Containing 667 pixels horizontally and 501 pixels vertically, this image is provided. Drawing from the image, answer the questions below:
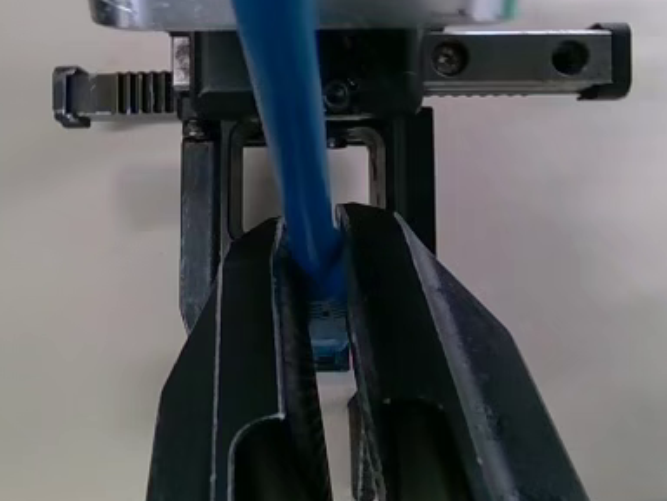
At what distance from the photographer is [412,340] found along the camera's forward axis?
2.82 inches

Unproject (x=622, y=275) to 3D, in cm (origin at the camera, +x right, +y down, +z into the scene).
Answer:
(7.1, 0.6, 18.0)

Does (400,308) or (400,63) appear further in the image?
(400,63)

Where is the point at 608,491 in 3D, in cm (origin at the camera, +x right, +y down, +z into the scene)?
(6.4, 5.6, 17.2)

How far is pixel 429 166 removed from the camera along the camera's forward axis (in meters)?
0.127

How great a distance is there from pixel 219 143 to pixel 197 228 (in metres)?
0.017

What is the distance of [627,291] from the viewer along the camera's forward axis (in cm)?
18.0

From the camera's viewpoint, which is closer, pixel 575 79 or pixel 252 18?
pixel 252 18

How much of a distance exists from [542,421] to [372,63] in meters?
0.067

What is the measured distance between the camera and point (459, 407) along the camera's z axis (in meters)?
0.065

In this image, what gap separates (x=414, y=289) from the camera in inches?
3.06

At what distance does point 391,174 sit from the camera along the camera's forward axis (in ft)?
0.413

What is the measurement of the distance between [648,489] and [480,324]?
125 millimetres

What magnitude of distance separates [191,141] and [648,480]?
134 mm

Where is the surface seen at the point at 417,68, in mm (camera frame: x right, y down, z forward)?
(14, -31, 116)

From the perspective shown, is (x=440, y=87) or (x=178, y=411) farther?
(x=440, y=87)

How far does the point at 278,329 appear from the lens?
7.5 centimetres

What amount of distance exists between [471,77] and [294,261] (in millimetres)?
60

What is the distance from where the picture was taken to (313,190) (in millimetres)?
75

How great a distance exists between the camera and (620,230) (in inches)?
7.15

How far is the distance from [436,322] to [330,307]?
21 mm
